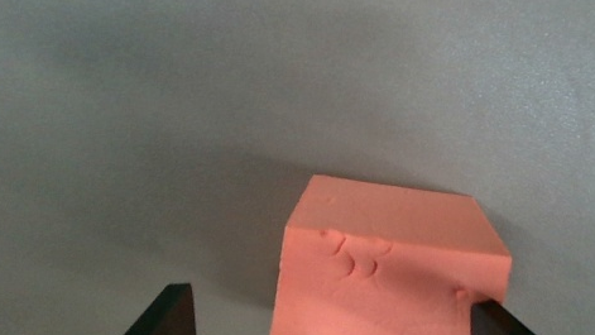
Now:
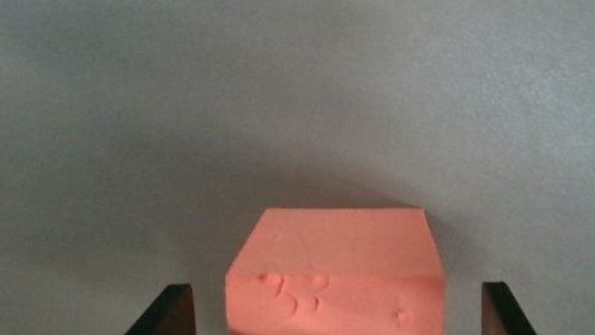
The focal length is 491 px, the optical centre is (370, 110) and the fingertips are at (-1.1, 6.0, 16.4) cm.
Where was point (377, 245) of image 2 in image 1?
[433, 221]
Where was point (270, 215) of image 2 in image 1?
[319, 181]
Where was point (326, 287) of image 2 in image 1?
[387, 252]
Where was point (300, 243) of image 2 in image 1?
[355, 208]
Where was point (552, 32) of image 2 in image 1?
out of view
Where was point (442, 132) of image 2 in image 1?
[488, 113]
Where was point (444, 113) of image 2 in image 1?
[490, 94]
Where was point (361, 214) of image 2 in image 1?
[412, 192]
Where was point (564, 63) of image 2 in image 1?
out of view
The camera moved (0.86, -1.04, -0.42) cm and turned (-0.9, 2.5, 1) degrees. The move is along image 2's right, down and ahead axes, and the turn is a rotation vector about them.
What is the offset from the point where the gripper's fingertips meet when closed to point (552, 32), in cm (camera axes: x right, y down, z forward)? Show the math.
Match in image 1: out of view, so can't triangulate
Estimated depth ≈ 18.4 cm
Right of the camera = (x - centre x) * depth / focal length = (552 - 370) * 18.4 / 491 = 6.8 cm
Down from the camera = (y - centre y) * depth / focal length = (32 - 110) * 18.4 / 491 = -2.9 cm
Offset = (right, down, depth) - fingertips = (6.8, -2.9, 18.4) - (-1.1, 6.0, 16.4) = (7.9, -8.9, 2.0) cm
Would closing now pinch that exact spot? no
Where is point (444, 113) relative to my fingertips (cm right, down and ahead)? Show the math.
Match in image 1: (490, 94)
Lens distortion: small
Without the rotation = (490, 94) rotated by (0.9, -2.5, -1) degrees = (467, 85)
Parallax in y = 85 - 113 = -28 px
Pixels from centre = 85 - 110 = -25 px
Depth = (focal length * move down - pixels from centre * move ahead) / parallax = (491 * (-1.04) - (-25) * (-0.42)) / (-28) = (-510.64 - 10.5) / (-28) = -521.14 / (-28) = 18.6 cm
Right of the camera = (x - centre x) * depth / focal length = (444 - 370) * 18.6 / 491 = 2.8 cm
Down from the camera = (y - centre y) * depth / focal length = (113 - 110) * 18.6 / 491 = 0.1 cm
Offset = (right, down, depth) - fingertips = (2.8, 0.1, 18.6) - (-1.1, 6.0, 16.4) = (3.9, -5.9, 2.2) cm
Would closing now pinch that exact spot? no
